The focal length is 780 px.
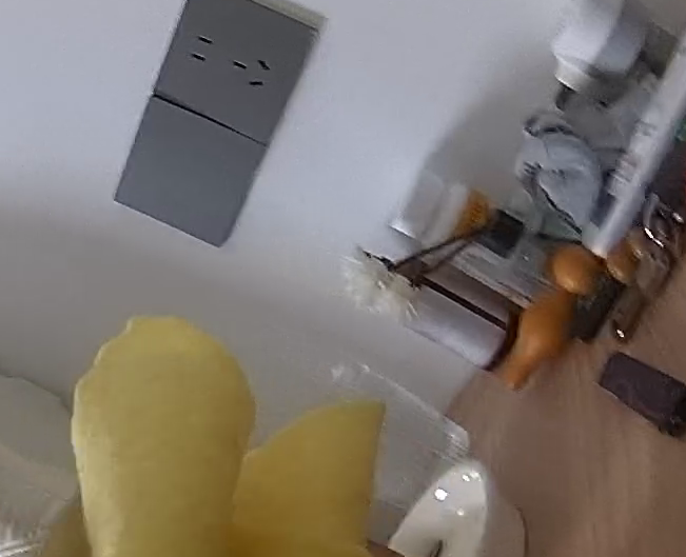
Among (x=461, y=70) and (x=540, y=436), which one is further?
(x=461, y=70)

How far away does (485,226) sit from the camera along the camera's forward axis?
0.438 metres

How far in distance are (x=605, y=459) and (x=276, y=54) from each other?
0.988 feet

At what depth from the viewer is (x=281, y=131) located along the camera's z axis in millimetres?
494

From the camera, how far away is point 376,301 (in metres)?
0.435

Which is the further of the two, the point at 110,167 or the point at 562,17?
the point at 110,167

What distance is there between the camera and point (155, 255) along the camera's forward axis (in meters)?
0.536

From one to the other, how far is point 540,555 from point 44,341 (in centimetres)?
40.9

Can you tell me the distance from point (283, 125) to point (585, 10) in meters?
0.198

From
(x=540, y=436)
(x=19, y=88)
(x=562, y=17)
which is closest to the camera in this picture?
(x=540, y=436)

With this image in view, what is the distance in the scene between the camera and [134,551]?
11.6 cm

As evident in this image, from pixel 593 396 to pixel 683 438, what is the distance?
0.089 meters

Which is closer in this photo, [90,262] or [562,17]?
[562,17]

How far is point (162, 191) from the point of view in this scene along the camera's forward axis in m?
0.518

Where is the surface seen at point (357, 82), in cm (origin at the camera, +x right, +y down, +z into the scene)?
(1.2, -11.8, 47.7)

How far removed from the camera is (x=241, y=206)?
51.6 cm

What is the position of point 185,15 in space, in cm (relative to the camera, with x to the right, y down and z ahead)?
(-8.9, -16.5, 47.3)

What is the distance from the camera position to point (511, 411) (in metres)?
0.440

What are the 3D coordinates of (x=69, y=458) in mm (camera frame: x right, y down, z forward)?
(-195, 127, 539)

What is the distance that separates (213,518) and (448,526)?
0.286 metres

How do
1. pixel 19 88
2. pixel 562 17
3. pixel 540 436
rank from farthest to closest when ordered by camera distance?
pixel 19 88
pixel 562 17
pixel 540 436

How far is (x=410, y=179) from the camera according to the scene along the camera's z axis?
0.494 meters

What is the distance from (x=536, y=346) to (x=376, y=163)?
15.8 centimetres
